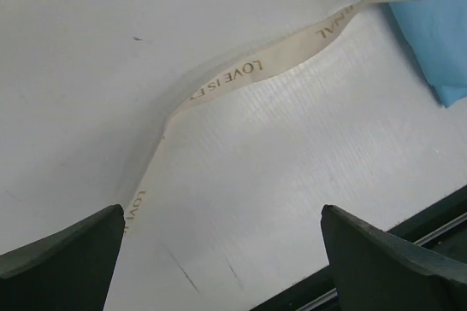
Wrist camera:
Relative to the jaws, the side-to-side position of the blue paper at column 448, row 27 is 7 inches to the right.
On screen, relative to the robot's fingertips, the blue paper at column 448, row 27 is higher.
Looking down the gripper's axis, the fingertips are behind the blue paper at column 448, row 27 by 7 inches.
